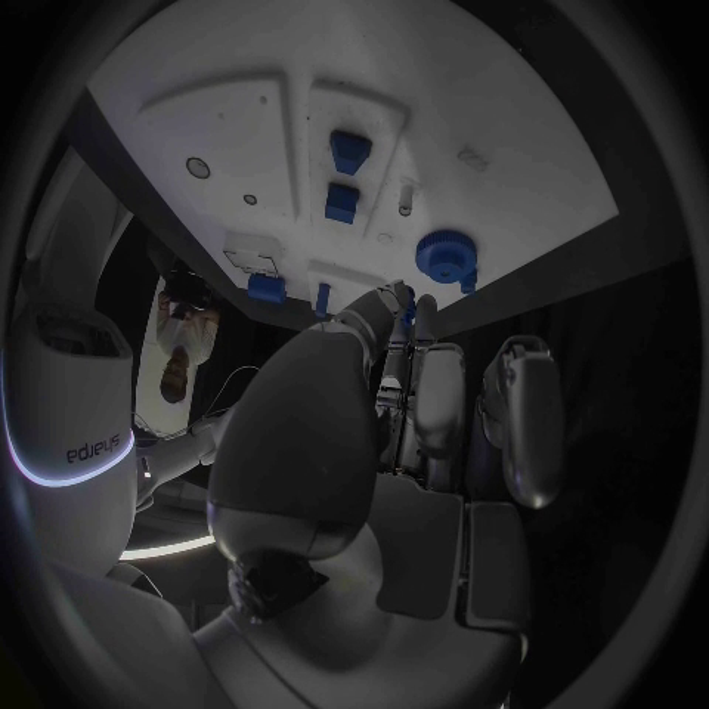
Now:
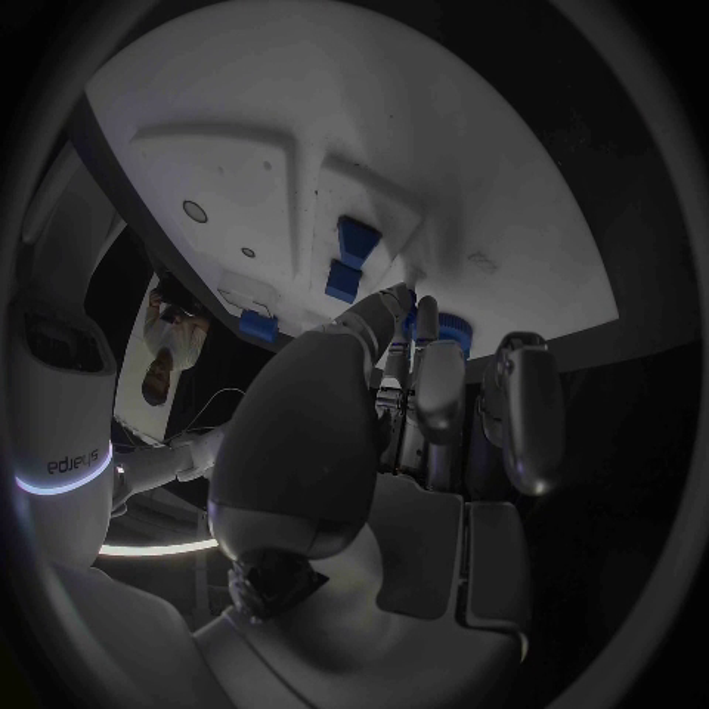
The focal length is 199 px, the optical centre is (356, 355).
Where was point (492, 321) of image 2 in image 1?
[494, 233]
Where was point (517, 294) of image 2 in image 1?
[514, 192]
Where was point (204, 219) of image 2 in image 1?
[207, 174]
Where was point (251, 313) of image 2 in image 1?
[258, 277]
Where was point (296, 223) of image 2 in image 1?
[292, 156]
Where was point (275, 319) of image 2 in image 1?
[282, 280]
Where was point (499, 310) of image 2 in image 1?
[500, 216]
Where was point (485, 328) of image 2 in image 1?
[488, 242]
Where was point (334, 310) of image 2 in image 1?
[335, 249]
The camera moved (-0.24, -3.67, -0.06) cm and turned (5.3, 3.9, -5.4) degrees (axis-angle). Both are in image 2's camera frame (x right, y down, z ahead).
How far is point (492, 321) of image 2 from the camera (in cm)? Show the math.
Same point in image 1: (494, 233)
Lens distortion: too large to triangulate
Depth: about 14.8 cm
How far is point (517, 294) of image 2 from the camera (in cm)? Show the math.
Same point in image 1: (514, 192)
Lens distortion: too large to triangulate
Depth: about 11.0 cm
